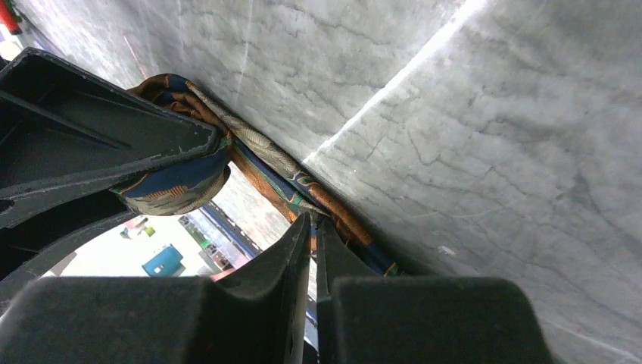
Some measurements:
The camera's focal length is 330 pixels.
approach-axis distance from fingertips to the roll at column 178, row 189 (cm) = 0.8
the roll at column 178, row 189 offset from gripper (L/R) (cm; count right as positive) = -6.0
